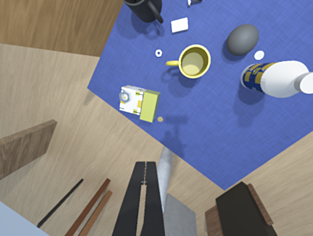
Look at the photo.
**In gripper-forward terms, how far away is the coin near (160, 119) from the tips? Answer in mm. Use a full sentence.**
Looking down the gripper's axis, the fingertips are behind the coin near (160, 119) by 319 mm.

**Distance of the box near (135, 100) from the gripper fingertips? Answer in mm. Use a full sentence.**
The box near (135, 100) is located 320 mm from the end effector's fingertips.

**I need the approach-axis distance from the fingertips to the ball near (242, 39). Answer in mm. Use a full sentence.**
Only counting the approach direction, the ball near (242, 39) is forward of the fingertip plane by 275 mm.

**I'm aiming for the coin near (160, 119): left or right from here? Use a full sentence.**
With the gripper as reference, the coin near (160, 119) sits to the right.

